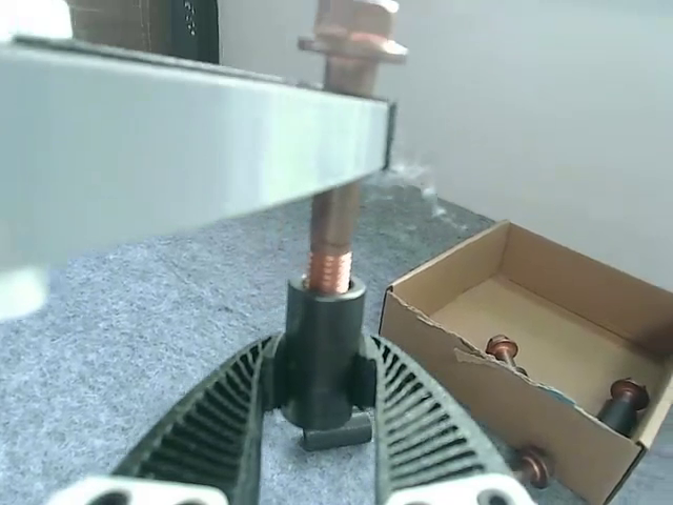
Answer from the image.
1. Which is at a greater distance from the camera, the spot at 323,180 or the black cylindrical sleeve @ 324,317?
The black cylindrical sleeve @ 324,317 is further away.
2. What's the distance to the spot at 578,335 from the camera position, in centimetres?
Depth: 34.9 cm.
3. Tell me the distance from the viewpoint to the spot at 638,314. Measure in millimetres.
Roughly 335 mm.
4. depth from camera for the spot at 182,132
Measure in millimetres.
Close to 56 mm.
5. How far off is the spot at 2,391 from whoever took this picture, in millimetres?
I'd estimate 257 mm.
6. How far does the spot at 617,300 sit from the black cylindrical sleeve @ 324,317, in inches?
My estimate is 12.2 in.
